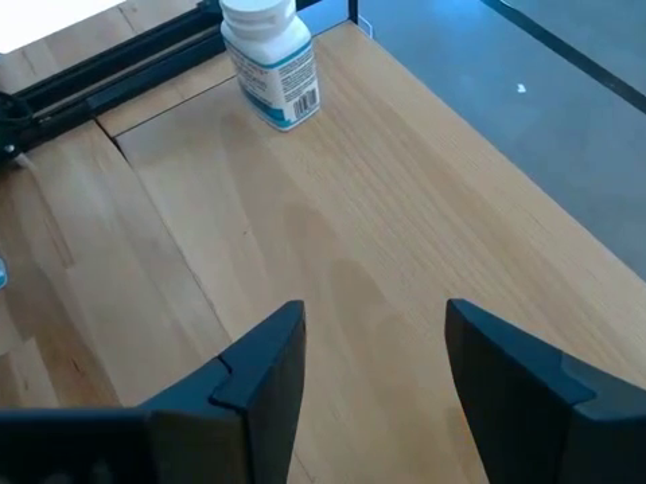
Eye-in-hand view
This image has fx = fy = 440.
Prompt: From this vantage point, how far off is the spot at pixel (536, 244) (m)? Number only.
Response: 0.240

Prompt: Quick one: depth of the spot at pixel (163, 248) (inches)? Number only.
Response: 16.8

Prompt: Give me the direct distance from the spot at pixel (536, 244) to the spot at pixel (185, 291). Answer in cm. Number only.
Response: 30.1

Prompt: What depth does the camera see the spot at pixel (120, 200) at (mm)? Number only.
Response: 458

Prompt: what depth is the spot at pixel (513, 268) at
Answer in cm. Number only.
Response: 23.4

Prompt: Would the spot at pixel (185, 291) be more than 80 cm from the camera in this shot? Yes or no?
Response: No.

